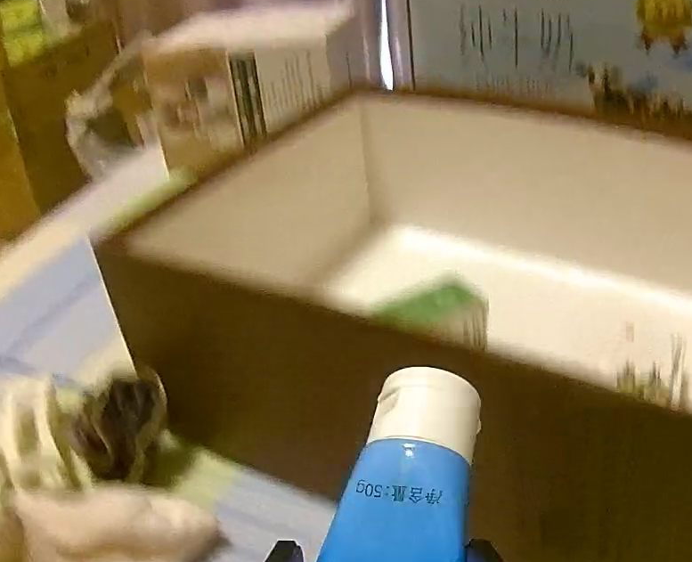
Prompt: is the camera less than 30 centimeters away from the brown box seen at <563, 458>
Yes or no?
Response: Yes.

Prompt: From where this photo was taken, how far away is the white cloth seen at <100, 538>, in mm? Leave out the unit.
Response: 240

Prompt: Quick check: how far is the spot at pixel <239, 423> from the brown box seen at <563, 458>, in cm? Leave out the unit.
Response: 16

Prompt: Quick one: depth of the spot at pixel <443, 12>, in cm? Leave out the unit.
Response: 50

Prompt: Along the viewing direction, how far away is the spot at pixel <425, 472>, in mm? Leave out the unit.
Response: 139

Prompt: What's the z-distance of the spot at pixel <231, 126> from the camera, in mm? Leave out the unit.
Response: 608

